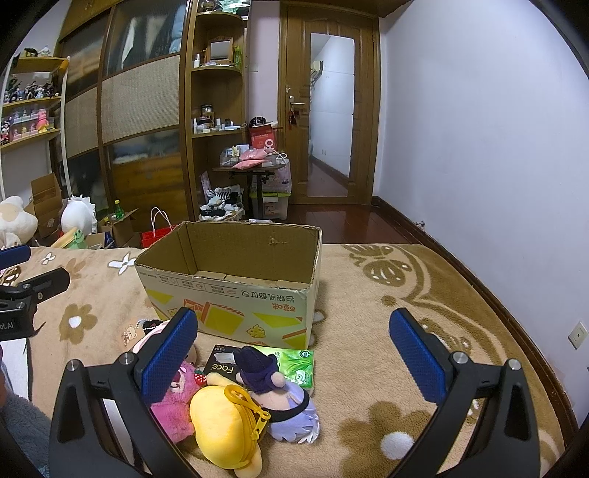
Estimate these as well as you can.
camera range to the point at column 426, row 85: 42.5 inches
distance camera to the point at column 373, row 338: 10.8 inches
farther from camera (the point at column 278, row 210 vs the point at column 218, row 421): the point at column 278, row 210
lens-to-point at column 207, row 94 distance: 48.0 inches
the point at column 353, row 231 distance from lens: 65.7 inches
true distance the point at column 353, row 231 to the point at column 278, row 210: 23.1 inches
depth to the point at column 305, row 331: 9.7 inches
